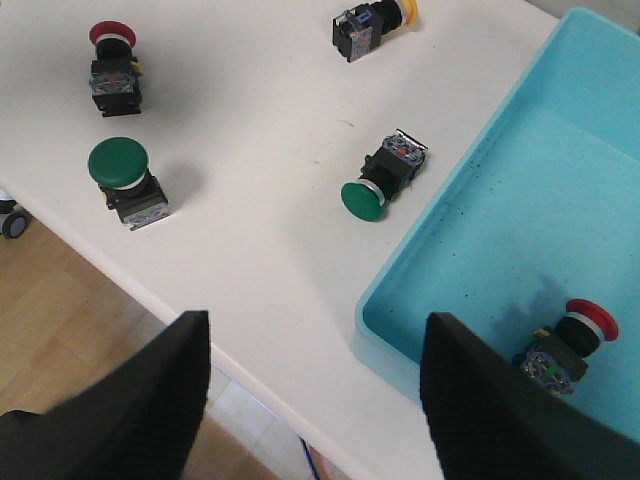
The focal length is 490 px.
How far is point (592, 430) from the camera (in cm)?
7.0
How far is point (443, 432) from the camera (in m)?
0.10
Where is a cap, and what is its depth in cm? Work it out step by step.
Pixel: (118, 160)
Edges: (88, 162), (147, 162)
Apparent span = 147 - 88 = 59 px
True span: about 3.7 cm
Distance from the camera = focal length * true span / apparent span = 490 * 3.7 / 59 = 30.7 cm
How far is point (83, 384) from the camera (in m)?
1.04
